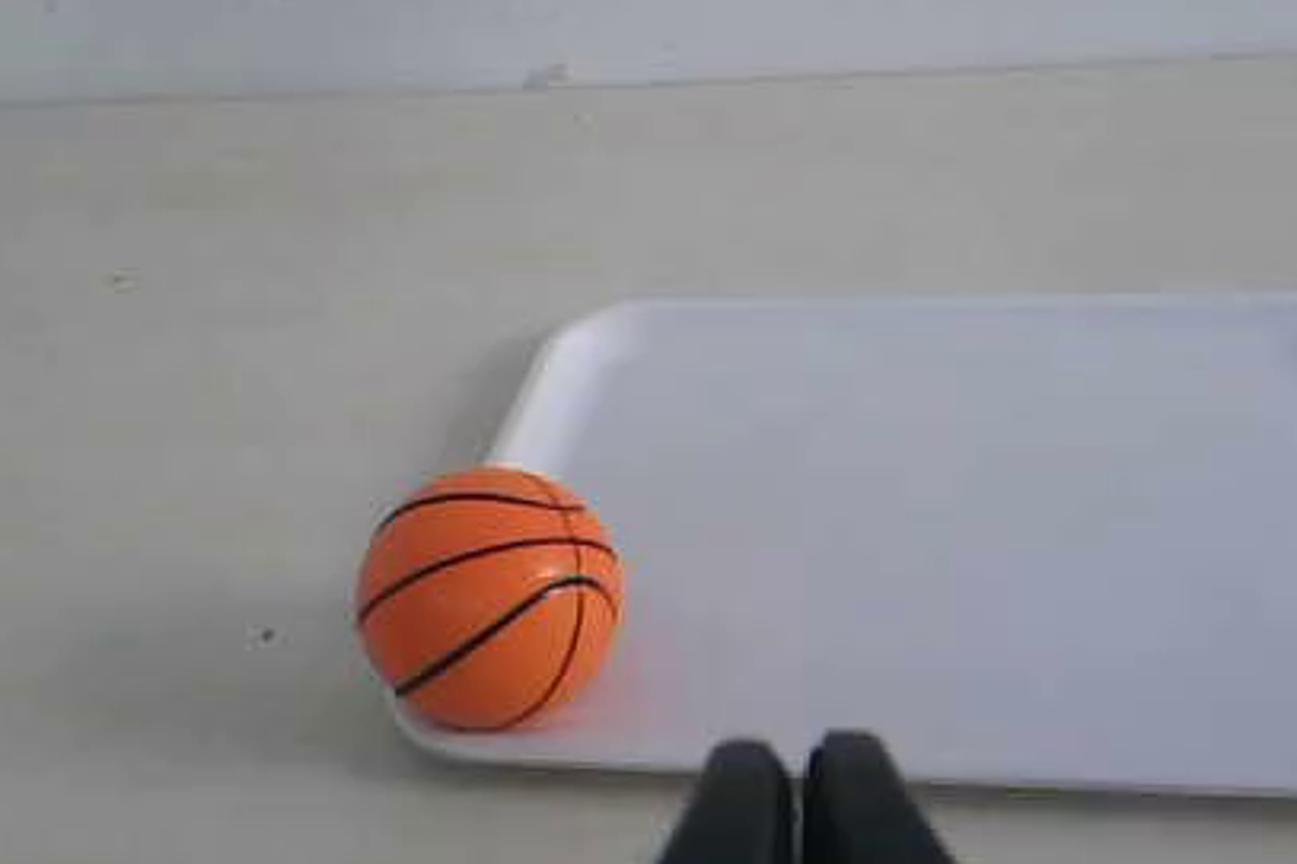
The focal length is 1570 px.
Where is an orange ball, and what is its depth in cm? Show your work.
Location: (489, 597)
Edge pixels: (358, 599), (623, 599)
Size in pixels = 623 - 358 = 265 px
Physical size ≈ 5.8 cm
Distance from the camera = focal length × physical size / size in pixels = 1570 × 5.8 / 265 = 34.4 cm
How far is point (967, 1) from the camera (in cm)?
63.4
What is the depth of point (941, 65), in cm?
65.2
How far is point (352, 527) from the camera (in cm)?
44.3
